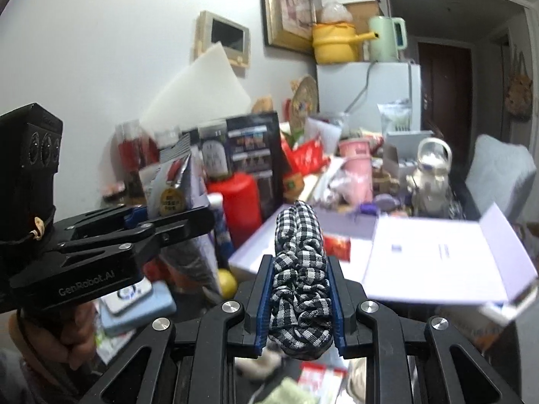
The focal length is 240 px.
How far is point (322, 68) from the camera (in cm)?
104.5
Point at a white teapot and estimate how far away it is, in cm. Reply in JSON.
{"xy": [430, 172], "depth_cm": 51.8}
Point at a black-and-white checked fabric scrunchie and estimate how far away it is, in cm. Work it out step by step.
Position in the image: (301, 266)
Endpoints: (273, 281), (328, 280)
Apparent size = √((328 − 273)² + (281 − 280)²) = 55 px
True size ≈ 2.4 cm
Distance = focal length × true size ÷ apparent size = 240 × 2.4 ÷ 55 = 10.5 cm
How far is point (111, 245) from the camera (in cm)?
8.6
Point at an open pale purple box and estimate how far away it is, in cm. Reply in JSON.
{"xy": [356, 231], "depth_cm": 50.0}
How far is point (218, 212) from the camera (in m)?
0.405
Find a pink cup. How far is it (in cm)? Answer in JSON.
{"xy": [357, 159], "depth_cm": 56.9}
